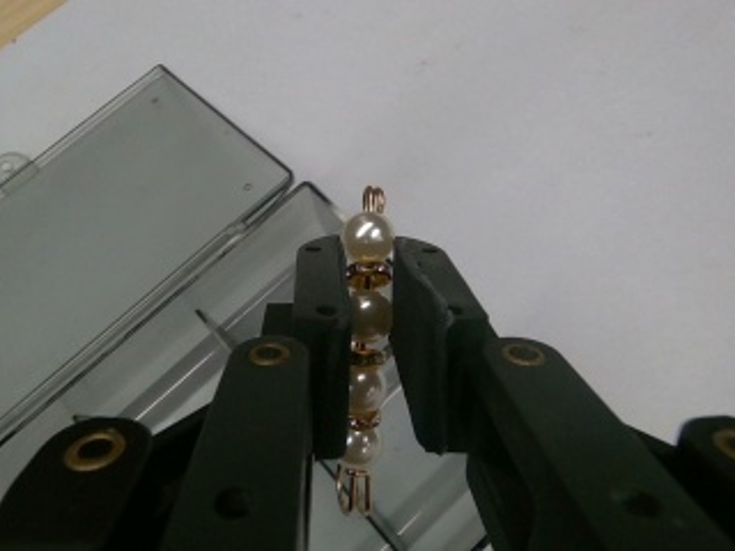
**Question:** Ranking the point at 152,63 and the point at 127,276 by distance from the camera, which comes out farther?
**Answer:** the point at 152,63

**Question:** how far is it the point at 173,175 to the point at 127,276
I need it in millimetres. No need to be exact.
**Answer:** Roughly 51 mm in a straight line.

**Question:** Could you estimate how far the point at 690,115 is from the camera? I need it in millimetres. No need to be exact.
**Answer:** Somewhere near 235 mm.

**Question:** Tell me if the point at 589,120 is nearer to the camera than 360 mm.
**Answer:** yes

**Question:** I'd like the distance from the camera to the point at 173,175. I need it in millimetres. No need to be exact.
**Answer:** Approximately 226 mm.

